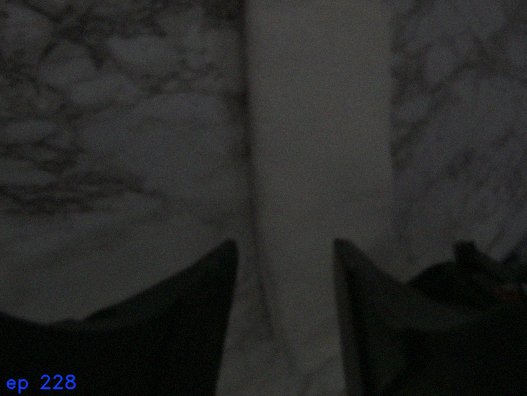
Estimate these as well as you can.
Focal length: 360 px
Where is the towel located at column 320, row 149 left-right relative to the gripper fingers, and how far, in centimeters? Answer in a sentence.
The lateral offset of the towel located at column 320, row 149 from the gripper fingertips is 2.3 centimetres to the right.
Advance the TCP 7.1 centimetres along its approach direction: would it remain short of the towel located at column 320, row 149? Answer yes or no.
Yes
